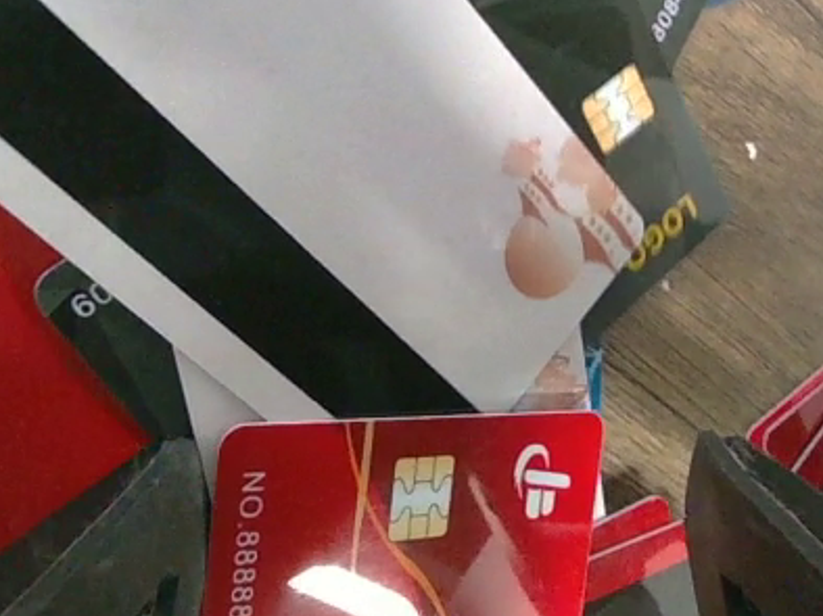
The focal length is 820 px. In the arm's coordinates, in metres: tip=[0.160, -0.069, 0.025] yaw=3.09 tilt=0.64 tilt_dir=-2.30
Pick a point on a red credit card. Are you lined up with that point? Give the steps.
Red credit card: at (389, 550)
Spot straight below the gripper: (416, 468)
Gap right in the image ≈ -0.003 m
Gap up in the image ≈ -0.010 m
Image right, in the arm's axes = (cos(yaw), sin(yaw)) = (cos(3.09), sin(3.09)) = (-0.999, 0.052)
Image up, in the arm's axes = (-sin(yaw), cos(yaw)) = (-0.052, -0.999)
Move = gap right × image right + gap up × image up = -0.003 × (-0.999, 0.052) + (-0.010) × (-0.052, -0.999) = (0.004, 0.010) m
New position = tip + move = (0.160, -0.069) + (0.004, 0.010) = (0.164, -0.059) m
Distance to move = √(0.004² + 0.010²) = 0.011 m
Lined up (within 0.02 m)? 0.011 < 0.02, so yes
